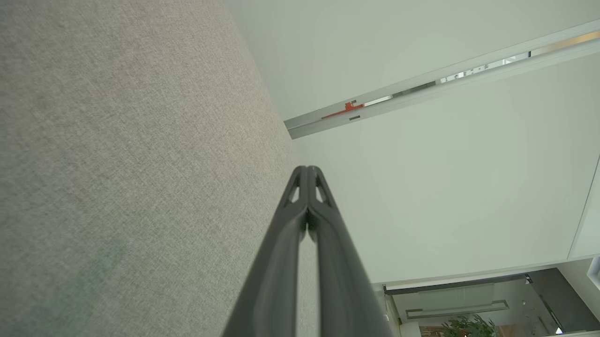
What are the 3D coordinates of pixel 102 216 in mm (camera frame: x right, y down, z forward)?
(-116, 33, 129)

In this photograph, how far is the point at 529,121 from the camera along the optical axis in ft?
2.179

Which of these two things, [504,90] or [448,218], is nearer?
[504,90]

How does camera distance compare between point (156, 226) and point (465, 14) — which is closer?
point (156, 226)

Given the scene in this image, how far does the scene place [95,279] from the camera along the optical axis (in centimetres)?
12.0

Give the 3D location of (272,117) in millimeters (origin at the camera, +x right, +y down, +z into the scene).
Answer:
(-48, -75, 391)

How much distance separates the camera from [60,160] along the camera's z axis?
117 millimetres

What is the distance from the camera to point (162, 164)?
0.172 m

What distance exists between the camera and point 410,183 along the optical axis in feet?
2.777

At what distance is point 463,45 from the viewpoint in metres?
0.591

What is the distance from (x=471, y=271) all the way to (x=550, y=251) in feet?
1.073

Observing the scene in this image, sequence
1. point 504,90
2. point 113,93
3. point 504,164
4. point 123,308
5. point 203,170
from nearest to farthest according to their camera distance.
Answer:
point 123,308 → point 113,93 → point 203,170 → point 504,90 → point 504,164

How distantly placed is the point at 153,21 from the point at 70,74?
101mm

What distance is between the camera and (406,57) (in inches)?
24.77

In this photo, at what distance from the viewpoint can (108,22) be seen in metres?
0.158

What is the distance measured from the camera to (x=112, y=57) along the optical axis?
0.509ft

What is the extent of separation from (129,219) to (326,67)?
645 mm

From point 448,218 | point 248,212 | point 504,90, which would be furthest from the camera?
point 448,218

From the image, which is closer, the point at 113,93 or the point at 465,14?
the point at 113,93

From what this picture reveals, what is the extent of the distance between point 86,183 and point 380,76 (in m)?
0.697

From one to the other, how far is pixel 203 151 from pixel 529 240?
1.311m

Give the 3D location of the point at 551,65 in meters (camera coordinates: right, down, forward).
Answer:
(0.676, -0.258, 0.576)
